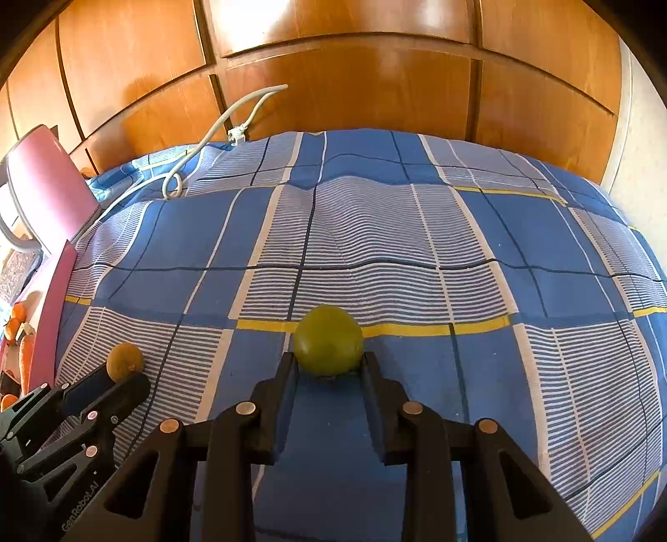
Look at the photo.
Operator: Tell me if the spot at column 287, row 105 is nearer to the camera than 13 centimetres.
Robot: nope
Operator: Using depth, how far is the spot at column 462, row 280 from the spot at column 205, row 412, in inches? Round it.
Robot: approx 7 inches
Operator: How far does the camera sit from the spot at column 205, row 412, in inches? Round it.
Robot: Close to 4 inches.
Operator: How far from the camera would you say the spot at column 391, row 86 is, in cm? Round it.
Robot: 27 centimetres, roughly.
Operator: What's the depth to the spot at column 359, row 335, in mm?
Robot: 115 millimetres, roughly.
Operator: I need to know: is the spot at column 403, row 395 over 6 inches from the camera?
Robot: nope
